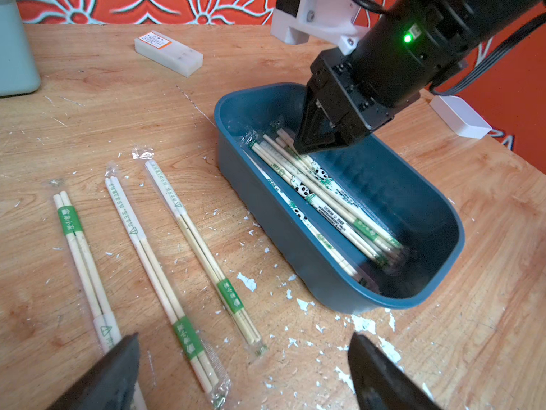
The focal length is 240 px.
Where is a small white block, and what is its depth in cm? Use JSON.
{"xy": [155, 45], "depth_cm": 37.4}
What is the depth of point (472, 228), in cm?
32.9
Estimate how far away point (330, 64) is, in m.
0.195
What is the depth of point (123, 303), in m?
0.186
